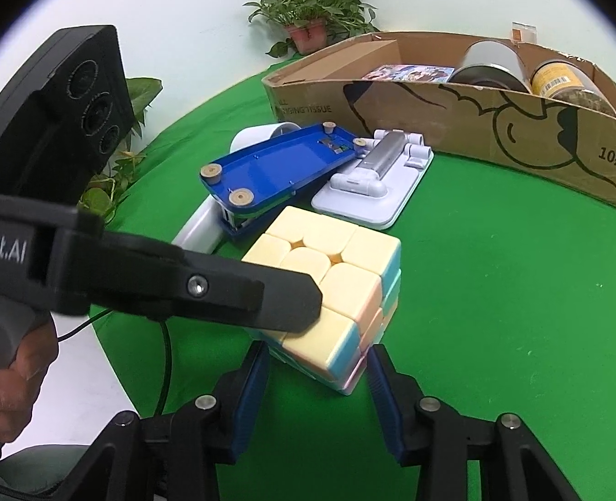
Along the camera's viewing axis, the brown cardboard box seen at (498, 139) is one hundred seventy-two millimetres out.
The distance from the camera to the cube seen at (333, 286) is ninety-five millimetres.
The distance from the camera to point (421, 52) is four hundred six millimetres.
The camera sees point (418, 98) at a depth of one hundred ninety-one millimetres.
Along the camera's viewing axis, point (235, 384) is eighty-one millimetres out.
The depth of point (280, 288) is eighty-one millimetres.
